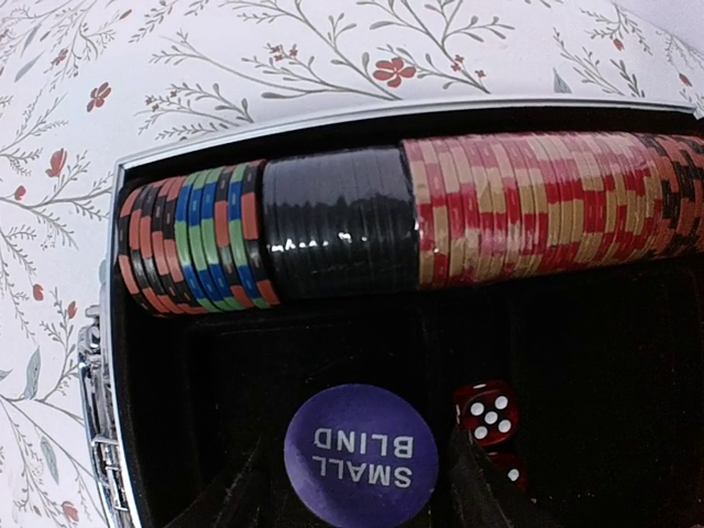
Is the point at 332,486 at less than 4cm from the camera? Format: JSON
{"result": false}
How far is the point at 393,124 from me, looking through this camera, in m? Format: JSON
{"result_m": 0.096}
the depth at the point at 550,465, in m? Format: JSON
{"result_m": 0.097}
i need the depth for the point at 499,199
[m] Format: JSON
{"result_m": 0.077}
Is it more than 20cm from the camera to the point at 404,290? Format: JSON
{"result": false}
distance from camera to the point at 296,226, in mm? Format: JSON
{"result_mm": 81}
